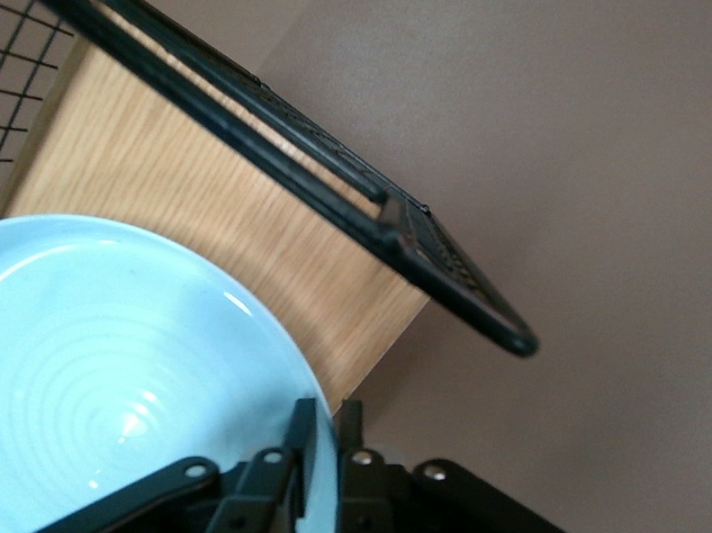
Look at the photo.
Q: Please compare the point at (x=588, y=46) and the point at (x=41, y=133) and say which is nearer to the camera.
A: The point at (x=41, y=133).
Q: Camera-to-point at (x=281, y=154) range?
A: Approximately 6.9cm.
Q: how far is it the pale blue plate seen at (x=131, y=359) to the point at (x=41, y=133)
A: Approximately 8.8cm.
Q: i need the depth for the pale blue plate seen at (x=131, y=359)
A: Approximately 16.9cm.
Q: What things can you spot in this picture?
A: There is a light blue dish, a black wire rack, a wood-grain board or surface, a black gripper and a plain greyish-brown background.
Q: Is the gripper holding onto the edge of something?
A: Yes, its jaws are at the rim of a pale blue dish.
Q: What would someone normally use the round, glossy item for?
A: It is a dish, normally used for serving or eating food.
